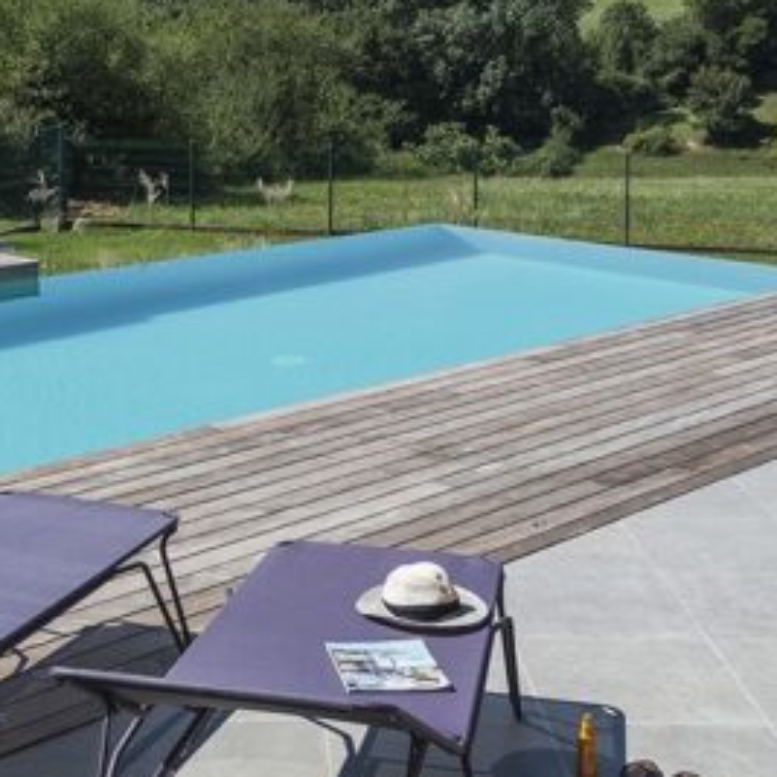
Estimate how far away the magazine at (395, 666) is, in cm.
289.8
